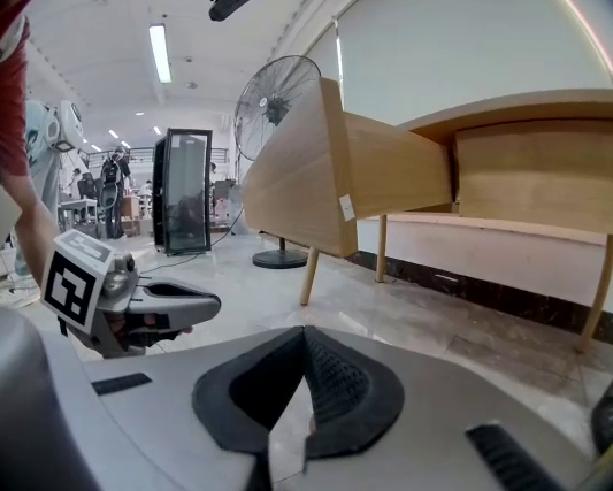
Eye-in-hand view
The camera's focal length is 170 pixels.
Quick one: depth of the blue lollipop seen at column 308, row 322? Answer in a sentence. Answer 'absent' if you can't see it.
absent
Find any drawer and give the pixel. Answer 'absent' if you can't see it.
column 326, row 173
